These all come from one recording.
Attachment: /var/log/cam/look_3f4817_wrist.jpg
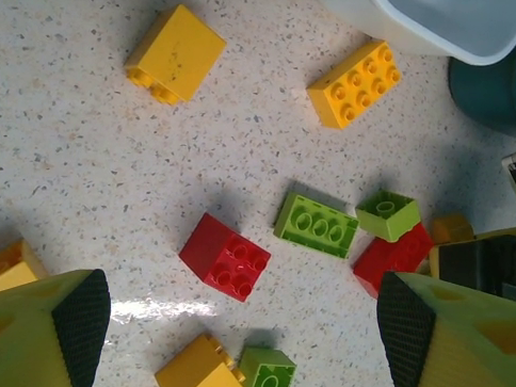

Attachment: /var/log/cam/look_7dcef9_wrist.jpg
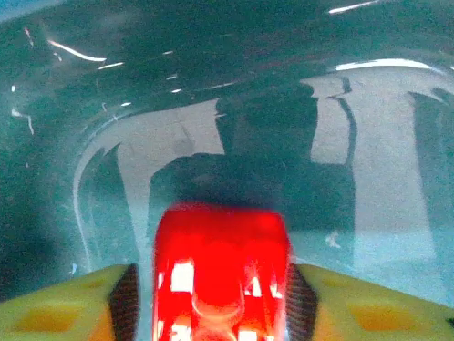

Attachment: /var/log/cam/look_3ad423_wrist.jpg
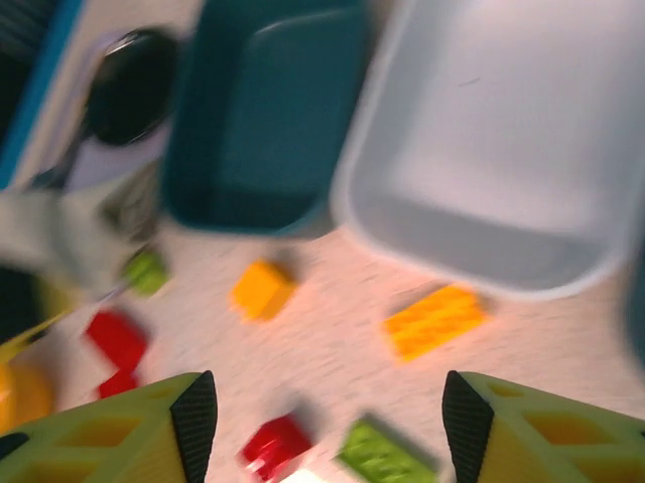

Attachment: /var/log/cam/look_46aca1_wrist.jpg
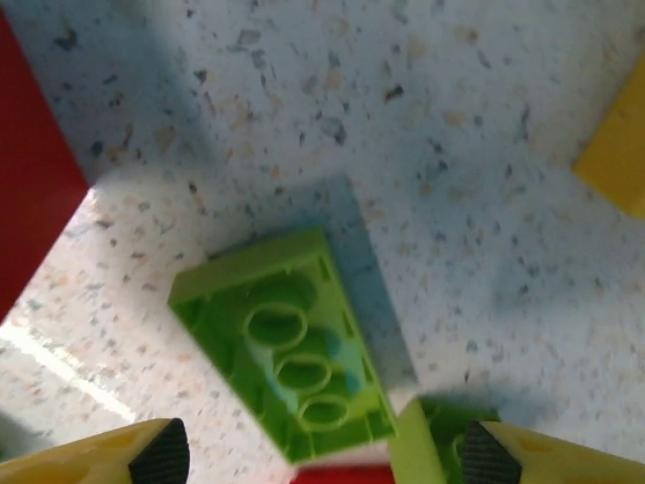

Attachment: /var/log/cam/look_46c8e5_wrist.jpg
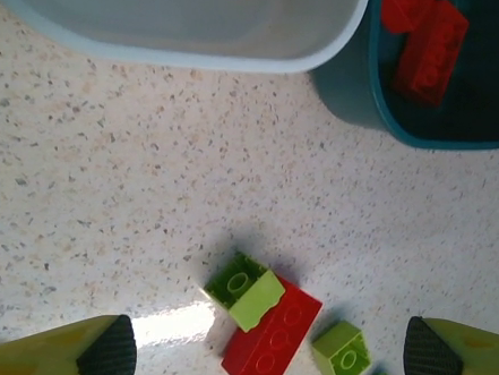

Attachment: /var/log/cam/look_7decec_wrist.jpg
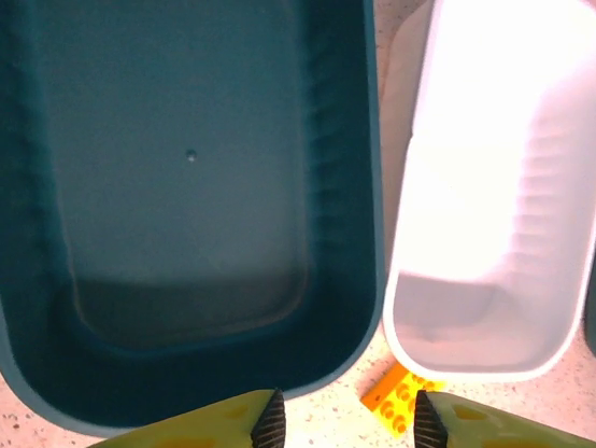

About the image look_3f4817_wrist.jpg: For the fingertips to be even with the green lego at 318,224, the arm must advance 0.17 m.
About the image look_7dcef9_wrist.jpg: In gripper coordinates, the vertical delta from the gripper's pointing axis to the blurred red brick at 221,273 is 0.01 m up.
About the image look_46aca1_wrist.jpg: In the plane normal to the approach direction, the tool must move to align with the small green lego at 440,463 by 0.03 m right and 0.02 m down.
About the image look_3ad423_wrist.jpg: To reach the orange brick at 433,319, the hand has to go right.
